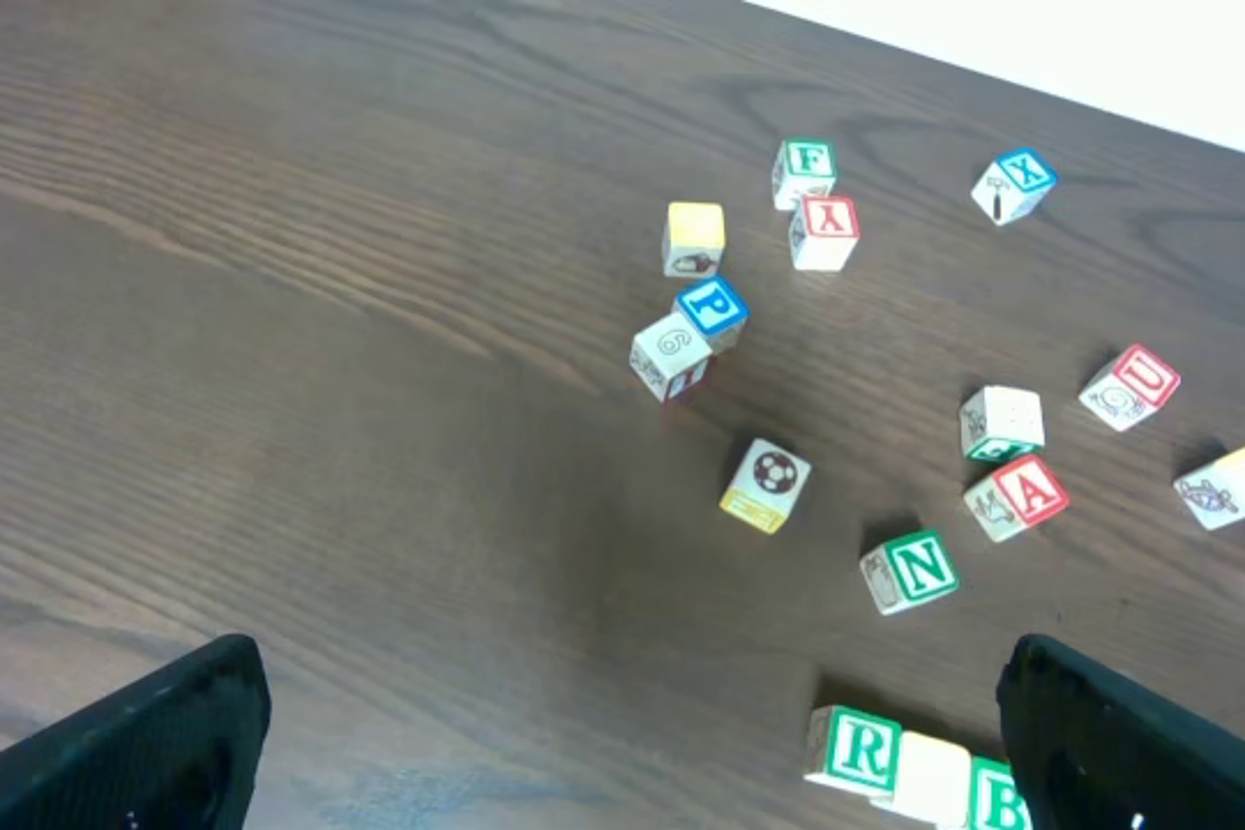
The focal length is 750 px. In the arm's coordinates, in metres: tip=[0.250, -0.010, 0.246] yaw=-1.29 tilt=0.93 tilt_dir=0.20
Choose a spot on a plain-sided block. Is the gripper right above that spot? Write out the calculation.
Plain-sided block: at (1234, 487)
Going straight down, the gripper lands at: (556, 759)
Offset right in the image: about 0.336 m
Offset up in the image: about 0.129 m
Image right, in the arm's axes = (cos(yaw), sin(yaw)) = (cos(-1.29), sin(-1.29)) = (0.277, -0.961)
Image up, in the arm's axes = (-sin(yaw), cos(yaw)) = (0.961, 0.277)
Move = offset right * image right + offset up * image up = 0.336 * (0.277, -0.961) + 0.129 * (0.961, 0.277) = (0.217, -0.287) m
Goal = tip + move = (0.250, -0.010) + (0.217, -0.287) = (0.467, -0.297) m
Distance to move = sqrt(0.217^2 + (-0.287)^2) = 0.360 m
Lined up (within 0.02 m)? 0.360 >= 0.02, so no
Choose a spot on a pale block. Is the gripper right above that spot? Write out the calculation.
Pale block: at (768, 483)
Going straight down, the gripper lands at: (556, 759)
Offset right in the image: about 0.092 m
Offset up in the image: about 0.120 m
Image right, in the arm's axes = (cos(yaw), sin(yaw)) = (cos(-1.29), sin(-1.29)) = (0.277, -0.961)
Image up, in the arm's axes = (-sin(yaw), cos(yaw)) = (0.961, 0.277)
Move = offset right * image right + offset up * image up = 0.092 * (0.277, -0.961) + 0.120 * (0.961, 0.277) = (0.141, -0.055) m
Goal = tip + move = (0.250, -0.010) + (0.141, -0.055) = (0.391, -0.065) m
Distance to move = sqrt(0.141^2 + (-0.055)^2) = 0.151 m
Lined up (within 0.02 m)? 0.151 >= 0.02, so no
